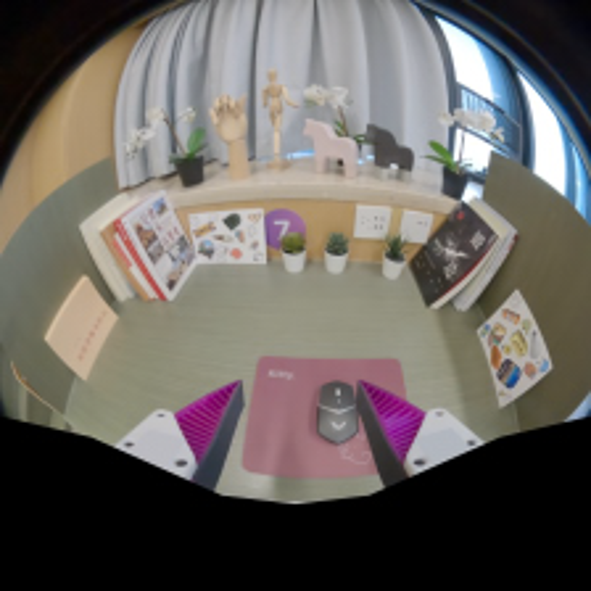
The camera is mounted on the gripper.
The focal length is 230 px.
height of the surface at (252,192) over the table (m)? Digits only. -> 0.193
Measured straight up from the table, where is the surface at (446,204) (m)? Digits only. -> 0.199
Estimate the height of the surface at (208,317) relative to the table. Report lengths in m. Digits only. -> 0.000
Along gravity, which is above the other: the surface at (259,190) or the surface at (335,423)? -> surface at (259,190)
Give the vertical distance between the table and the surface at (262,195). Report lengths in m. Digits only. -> 0.186
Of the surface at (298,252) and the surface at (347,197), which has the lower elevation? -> surface at (298,252)
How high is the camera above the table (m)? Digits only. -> 0.365
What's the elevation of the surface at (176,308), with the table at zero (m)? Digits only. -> 0.000
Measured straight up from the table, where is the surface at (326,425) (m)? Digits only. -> 0.032
